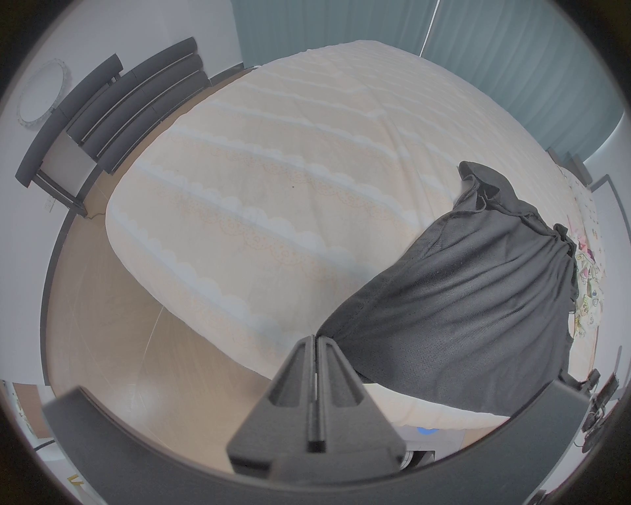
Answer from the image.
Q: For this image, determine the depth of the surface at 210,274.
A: From the viewpoint of this photo, the surface at 210,274 is 5.2 inches away.
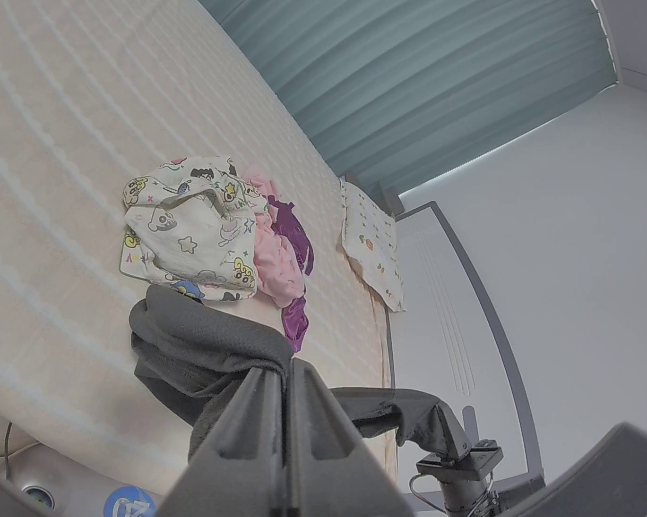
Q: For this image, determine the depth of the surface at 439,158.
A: From the viewpoint of this photo, the surface at 439,158 is 64.6 inches away.
